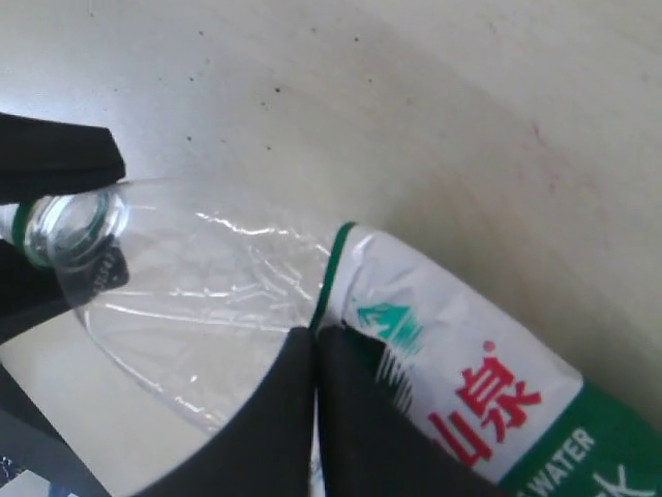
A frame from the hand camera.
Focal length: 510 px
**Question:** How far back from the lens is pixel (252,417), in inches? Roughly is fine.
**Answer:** 3 in

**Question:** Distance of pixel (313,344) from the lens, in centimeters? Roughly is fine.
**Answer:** 11 cm

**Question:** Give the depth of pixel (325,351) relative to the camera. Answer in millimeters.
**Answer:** 103 mm

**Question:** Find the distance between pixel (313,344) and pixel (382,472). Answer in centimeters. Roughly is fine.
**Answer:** 4 cm

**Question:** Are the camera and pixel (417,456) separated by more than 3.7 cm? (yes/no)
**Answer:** yes

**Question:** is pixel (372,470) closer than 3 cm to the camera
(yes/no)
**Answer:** no

